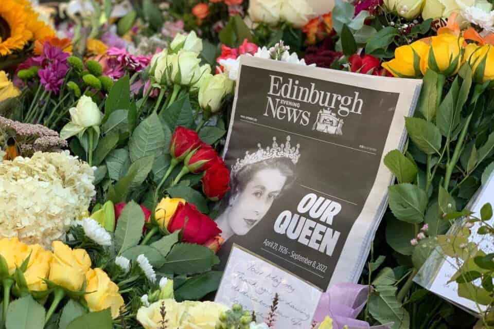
Input: How wide is the yellow rose at (102, 292) where the fingers would close on it?
1: 4 centimeters
2: 2 centimeters
Output: 1
Input: How wide is the green leaf at (189, 259) where the fingers would close on it? Round it.
Output: 4 centimeters
Input: How wide is the red rose at (193, 224) where the fingers would close on it?
1: 3 centimeters
2: 4 centimeters
Output: 2
Input: How long is the yellow rose at (102, 292) physically?
1: 4 centimeters
2: 6 centimeters
Output: 2
Input: How long is the red rose at (193, 224) in reality? Round it.
Output: 6 centimeters
Input: Please tell me how long the green leaf at (189, 259) is.
1: 7 centimeters
2: 12 centimeters
Output: 1
